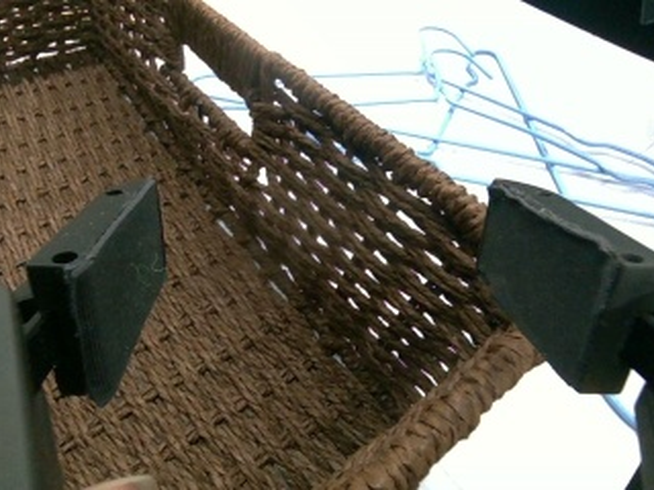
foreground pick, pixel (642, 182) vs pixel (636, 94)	pixel (642, 182)
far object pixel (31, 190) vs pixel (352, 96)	pixel (352, 96)
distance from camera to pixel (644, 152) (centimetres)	41
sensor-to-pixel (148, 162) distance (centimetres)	29
